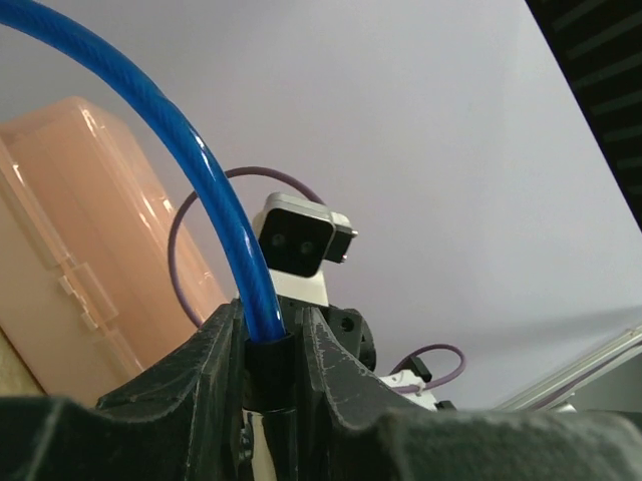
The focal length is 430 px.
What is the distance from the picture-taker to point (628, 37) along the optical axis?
245.0 centimetres

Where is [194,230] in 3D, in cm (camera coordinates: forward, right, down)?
(73.1, -21.9, -1.6)

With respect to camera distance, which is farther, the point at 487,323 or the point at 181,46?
the point at 487,323

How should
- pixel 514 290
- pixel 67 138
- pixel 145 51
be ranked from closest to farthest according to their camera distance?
pixel 67 138 → pixel 145 51 → pixel 514 290

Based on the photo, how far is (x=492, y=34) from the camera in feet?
2.639

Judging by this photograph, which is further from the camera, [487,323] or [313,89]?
[487,323]

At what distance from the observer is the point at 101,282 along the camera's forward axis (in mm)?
464

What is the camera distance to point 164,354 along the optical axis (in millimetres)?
489

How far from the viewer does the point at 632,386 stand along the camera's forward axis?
10.102ft

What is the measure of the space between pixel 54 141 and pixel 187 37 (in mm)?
386

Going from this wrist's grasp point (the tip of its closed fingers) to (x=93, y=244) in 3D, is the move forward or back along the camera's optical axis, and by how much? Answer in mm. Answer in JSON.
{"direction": "forward", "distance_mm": 312}

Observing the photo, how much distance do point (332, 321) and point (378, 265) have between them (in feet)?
1.828

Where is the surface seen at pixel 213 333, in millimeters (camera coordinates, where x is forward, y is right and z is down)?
(108, -28, 24)

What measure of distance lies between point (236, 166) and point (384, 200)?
10.63 inches

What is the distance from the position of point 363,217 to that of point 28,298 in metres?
0.525

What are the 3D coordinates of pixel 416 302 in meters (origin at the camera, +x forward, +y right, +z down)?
(0.798, 0.174, 0.113)

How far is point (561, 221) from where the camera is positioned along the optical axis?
83.7 cm

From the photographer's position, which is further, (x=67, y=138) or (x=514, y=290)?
(x=514, y=290)

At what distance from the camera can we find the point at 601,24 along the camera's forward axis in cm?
260.6

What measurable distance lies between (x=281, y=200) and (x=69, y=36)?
150mm

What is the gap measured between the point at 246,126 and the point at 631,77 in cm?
269.1

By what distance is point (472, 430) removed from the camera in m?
0.033

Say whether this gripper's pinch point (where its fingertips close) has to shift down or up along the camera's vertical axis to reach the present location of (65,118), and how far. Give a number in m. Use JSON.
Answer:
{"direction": "up", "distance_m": 0.156}

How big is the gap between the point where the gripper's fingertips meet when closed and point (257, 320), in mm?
9

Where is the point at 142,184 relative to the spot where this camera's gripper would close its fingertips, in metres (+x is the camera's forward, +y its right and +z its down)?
(0.365, -0.200, -0.093)

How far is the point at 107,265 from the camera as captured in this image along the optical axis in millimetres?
465

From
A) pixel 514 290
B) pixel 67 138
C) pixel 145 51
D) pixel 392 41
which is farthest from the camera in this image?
pixel 514 290
